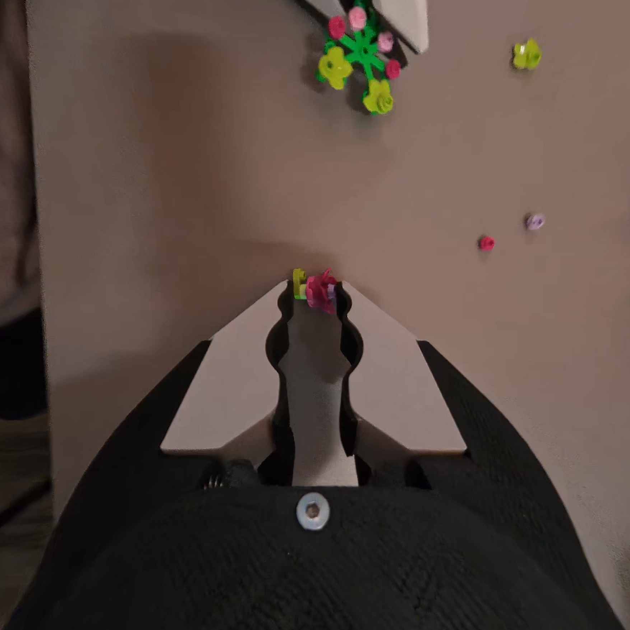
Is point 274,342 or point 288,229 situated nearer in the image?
point 274,342

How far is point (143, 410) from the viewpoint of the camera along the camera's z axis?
2.88 inches

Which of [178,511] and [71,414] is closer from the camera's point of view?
[178,511]

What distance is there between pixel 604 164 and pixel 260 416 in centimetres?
22.5

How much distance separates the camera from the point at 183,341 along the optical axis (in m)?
0.155

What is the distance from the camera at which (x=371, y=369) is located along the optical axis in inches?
3.32

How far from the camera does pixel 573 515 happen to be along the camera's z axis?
6.58 inches

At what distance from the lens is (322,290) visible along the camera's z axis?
139 mm

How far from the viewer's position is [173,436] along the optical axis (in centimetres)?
6.7

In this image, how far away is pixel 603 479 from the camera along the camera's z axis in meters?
0.167

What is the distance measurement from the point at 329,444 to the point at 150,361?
0.106m

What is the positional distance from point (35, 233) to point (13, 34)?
0.326 feet

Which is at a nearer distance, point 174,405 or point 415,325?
point 174,405

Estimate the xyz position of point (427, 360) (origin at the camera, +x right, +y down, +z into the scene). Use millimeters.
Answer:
(34, 13, 88)

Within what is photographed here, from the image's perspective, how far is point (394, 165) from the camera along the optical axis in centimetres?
15.5

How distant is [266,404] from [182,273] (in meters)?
0.108

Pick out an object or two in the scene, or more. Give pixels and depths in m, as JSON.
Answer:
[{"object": "lavender stud", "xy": [534, 222], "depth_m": 0.157}, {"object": "lime flower", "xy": [526, 54], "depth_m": 0.152}, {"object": "small magenta flower", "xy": [320, 293], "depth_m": 0.140}, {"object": "stem", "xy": [361, 53], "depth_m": 0.130}, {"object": "loose red stud", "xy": [487, 243], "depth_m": 0.154}]

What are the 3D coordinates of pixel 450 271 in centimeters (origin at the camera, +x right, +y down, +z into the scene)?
(7.5, -2.4, 15.9)
